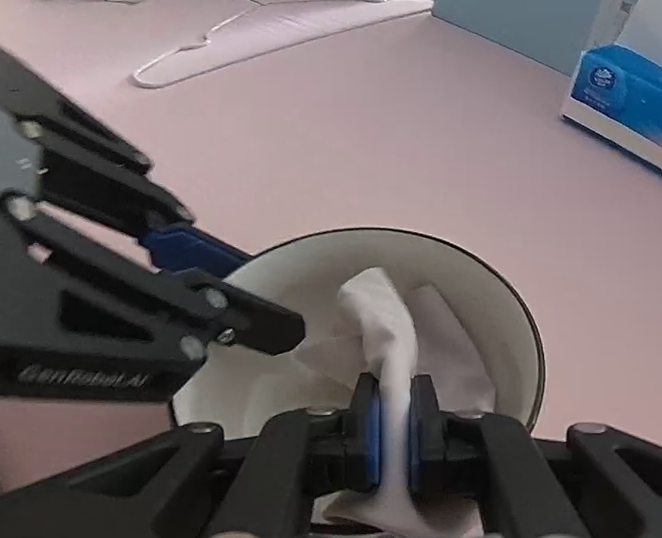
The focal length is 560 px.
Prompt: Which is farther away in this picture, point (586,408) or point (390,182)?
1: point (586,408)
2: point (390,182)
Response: 2

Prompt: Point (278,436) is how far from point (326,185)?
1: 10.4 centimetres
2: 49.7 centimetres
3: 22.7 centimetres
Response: 3

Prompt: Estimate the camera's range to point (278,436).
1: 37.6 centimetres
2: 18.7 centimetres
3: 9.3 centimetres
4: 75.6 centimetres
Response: 3

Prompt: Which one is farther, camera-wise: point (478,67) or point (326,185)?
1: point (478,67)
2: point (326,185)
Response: 1

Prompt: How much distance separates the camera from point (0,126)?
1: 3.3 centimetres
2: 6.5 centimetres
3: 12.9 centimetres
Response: 3

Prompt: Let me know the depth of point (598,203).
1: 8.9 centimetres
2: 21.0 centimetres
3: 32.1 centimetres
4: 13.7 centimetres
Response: 3

